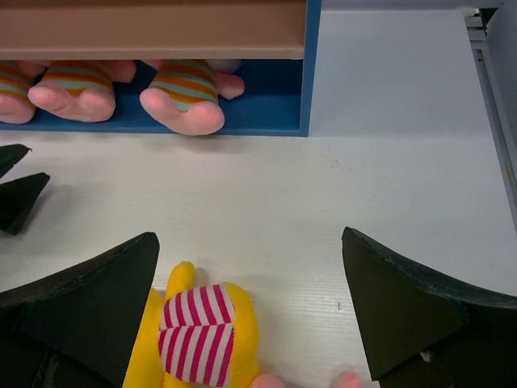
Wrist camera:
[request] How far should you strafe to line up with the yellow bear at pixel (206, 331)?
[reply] Roughly 3.8 cm to the left.
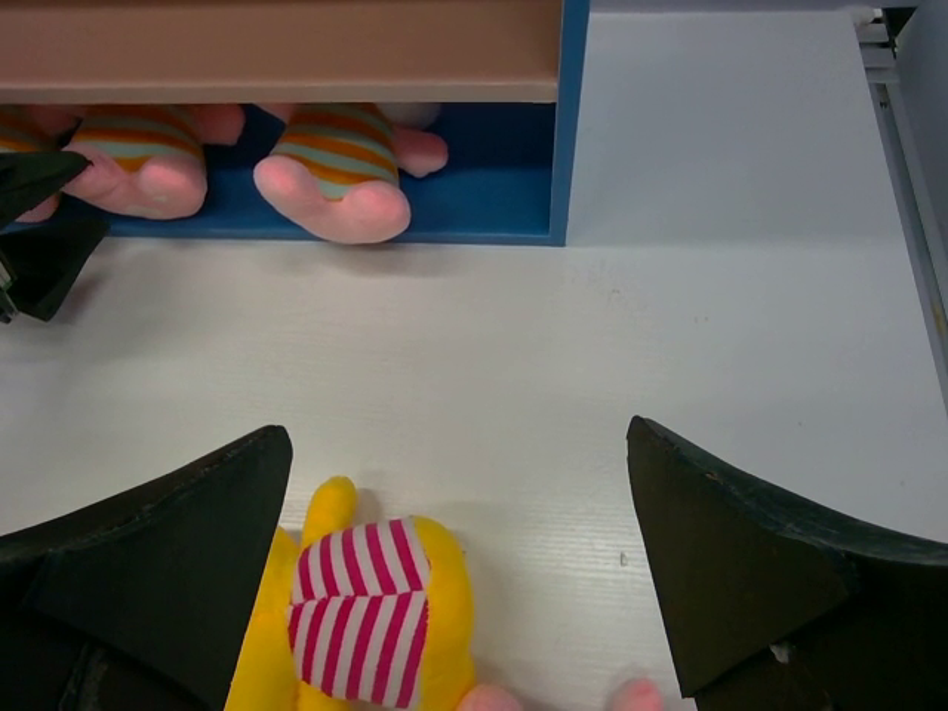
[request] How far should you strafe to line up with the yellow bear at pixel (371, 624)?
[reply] Roughly 4.1 cm to the left.
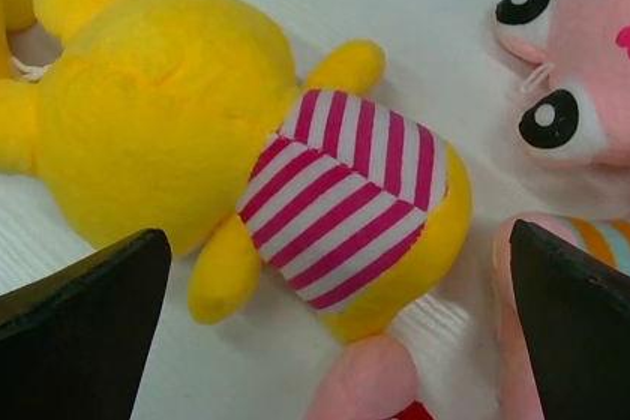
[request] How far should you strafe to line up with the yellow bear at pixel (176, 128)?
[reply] Roughly 6.0 cm to the left.
